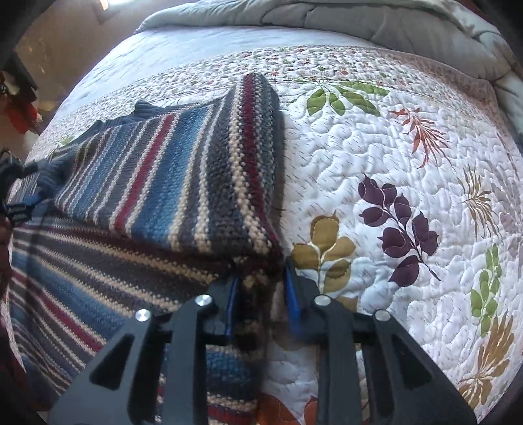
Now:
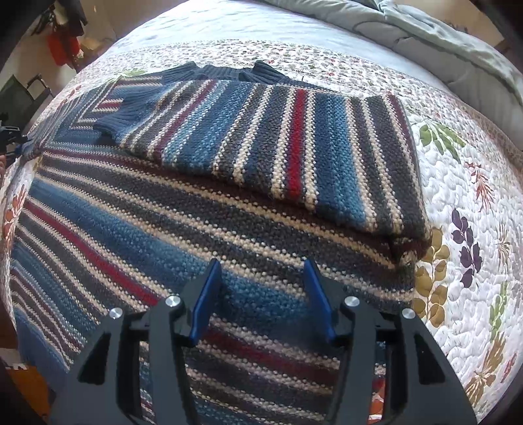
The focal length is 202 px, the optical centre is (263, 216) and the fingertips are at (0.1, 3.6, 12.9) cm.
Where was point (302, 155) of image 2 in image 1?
[141, 188]
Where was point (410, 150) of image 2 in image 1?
[246, 135]
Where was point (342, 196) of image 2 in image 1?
[154, 218]
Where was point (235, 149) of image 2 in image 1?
[101, 198]
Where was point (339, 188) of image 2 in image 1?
[157, 210]
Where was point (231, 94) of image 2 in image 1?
[118, 141]
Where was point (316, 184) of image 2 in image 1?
[138, 214]
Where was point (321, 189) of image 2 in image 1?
[139, 217]
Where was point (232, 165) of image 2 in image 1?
[93, 212]
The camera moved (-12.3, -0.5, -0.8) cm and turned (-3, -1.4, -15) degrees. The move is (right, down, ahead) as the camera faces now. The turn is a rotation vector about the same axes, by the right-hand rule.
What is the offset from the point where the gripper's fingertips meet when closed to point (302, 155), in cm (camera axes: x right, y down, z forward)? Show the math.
In image 1: (141, 188)
Lens distortion: too large to triangulate
Depth ≈ 15.8 cm
Right of the camera ≈ 3.2 cm
Down from the camera ≈ -5.1 cm
Offset = (right, down, depth) - fingertips = (3.2, -5.1, 15.8) - (0.1, 3.6, 12.9) = (3.1, -8.7, 2.9) cm
Between the fingers? no
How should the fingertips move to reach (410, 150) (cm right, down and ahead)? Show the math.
In image 1: (246, 135)
Lens distortion: too large to triangulate
Depth ≈ 13.9 cm
Right of the camera ≈ 13.3 cm
Down from the camera ≈ -6.0 cm
Offset = (right, down, depth) - fingertips = (13.3, -6.0, 13.9) - (0.1, 3.6, 12.9) = (13.2, -9.6, 1.0) cm
Between the fingers? no
